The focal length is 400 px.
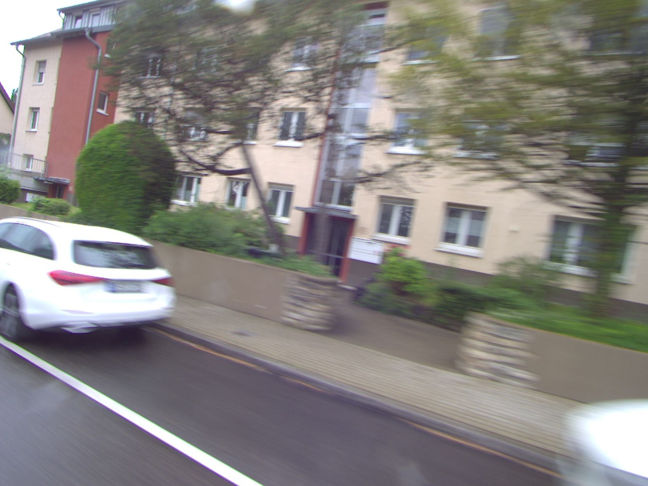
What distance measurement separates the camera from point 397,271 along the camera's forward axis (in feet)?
33.8

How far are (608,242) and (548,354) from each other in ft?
5.66

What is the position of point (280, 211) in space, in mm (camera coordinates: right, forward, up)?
(-1695, 15316, 1175)

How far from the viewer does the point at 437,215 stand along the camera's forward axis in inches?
490

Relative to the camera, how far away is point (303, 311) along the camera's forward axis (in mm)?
6826

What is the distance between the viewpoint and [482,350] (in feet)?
17.6

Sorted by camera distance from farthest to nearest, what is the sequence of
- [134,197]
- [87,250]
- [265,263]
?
1. [134,197]
2. [265,263]
3. [87,250]

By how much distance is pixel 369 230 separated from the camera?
13.4m

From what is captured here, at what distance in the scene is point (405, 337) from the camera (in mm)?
7388

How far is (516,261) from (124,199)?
1042 cm

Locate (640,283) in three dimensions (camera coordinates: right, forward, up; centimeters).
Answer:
(781, 1027, -98)

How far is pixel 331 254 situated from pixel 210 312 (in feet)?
24.3

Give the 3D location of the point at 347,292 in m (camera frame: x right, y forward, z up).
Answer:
(0.72, 12.75, -1.53)

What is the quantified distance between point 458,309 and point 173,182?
7587 millimetres

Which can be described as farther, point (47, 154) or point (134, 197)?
point (47, 154)

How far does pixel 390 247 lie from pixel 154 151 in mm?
7169

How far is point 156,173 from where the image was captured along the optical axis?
9229 mm

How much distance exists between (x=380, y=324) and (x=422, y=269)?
2648 millimetres

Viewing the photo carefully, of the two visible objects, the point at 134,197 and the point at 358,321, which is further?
the point at 134,197

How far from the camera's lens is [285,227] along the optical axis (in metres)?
13.9

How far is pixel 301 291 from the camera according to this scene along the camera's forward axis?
22.7 ft

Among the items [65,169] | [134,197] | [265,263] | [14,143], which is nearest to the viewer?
[265,263]

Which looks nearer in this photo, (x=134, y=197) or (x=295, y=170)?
(x=134, y=197)
